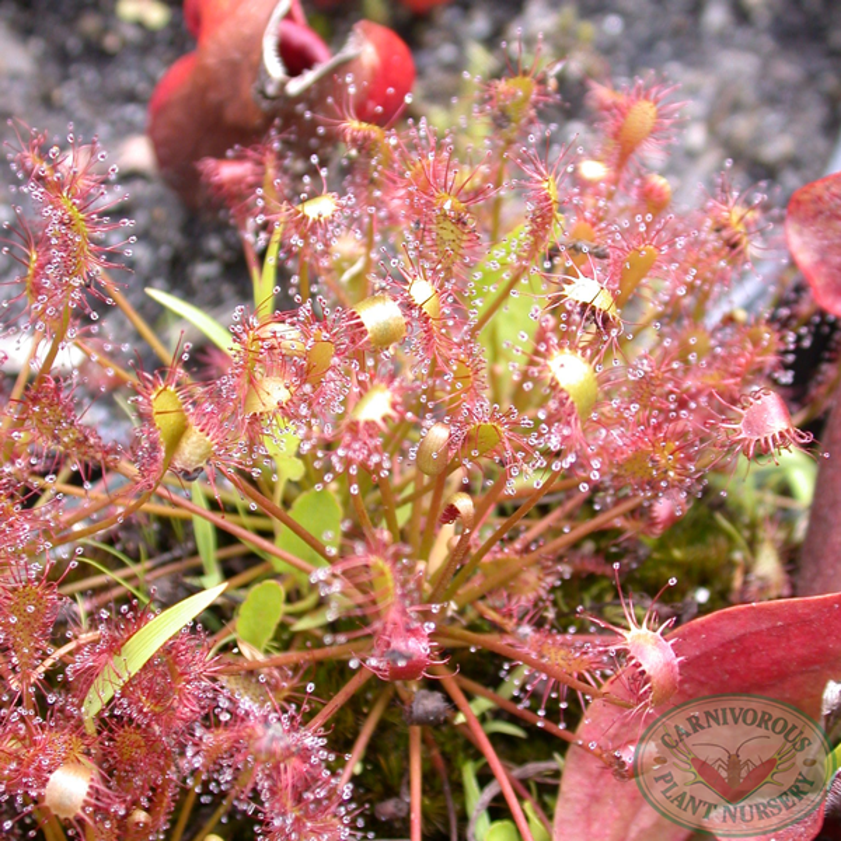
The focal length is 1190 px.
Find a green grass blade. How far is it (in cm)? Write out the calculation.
Pixel: (142, 651)
Endpoints: (81, 711), (226, 585)
Apparent size = √((226 − 81)² + (711 − 585)²) = 192 px
Physical size ≈ 2.4 cm
Depth = focal length × physical size / apparent size = 1190 × 2.4 / 192 = 14.9 cm
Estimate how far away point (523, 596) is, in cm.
17.0
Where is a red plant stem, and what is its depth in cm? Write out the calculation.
Pixel: (544, 551)
Endpoints: (456, 602), (641, 498)
Apparent size = √((641 − 456)² + (602 − 498)²) = 212 px
Physical size ≈ 3.0 cm
Depth = focal length × physical size / apparent size = 1190 × 3.0 / 212 = 16.8 cm
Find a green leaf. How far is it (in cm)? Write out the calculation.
Pixel: (510, 311)
Endpoints: (505, 393), (515, 229)
Apparent size = √((515 − 505)² + (393 − 229)²) = 164 px
Physical size ≈ 2.7 cm
Depth = focal length × physical size / apparent size = 1190 × 2.7 / 164 = 19.6 cm
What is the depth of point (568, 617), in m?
0.185
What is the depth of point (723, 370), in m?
0.177
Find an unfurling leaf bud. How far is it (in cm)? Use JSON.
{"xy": [575, 380], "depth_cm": 14.0}
